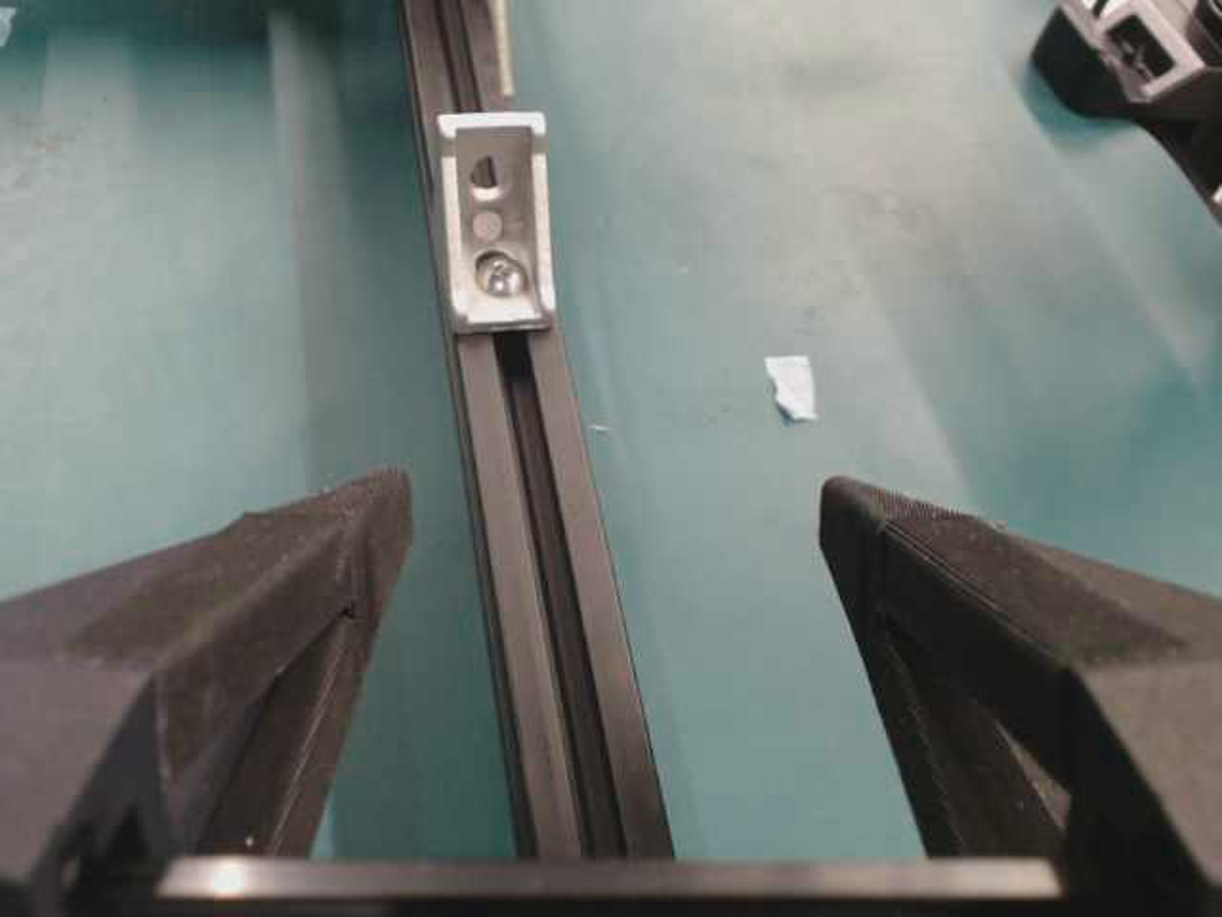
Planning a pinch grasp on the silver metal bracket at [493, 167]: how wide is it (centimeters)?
Around 1.8 cm across.
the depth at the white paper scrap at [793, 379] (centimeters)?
The camera is 27.2 cm from the white paper scrap at [793, 379].
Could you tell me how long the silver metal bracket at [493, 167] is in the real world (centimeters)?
Probably 3.8 cm.
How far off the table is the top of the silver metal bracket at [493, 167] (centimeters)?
Its top is 6.4 cm up.
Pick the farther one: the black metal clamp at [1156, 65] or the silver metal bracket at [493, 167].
The black metal clamp is deeper.
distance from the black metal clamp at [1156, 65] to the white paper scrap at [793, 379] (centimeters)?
Best guess: 17.0 cm.
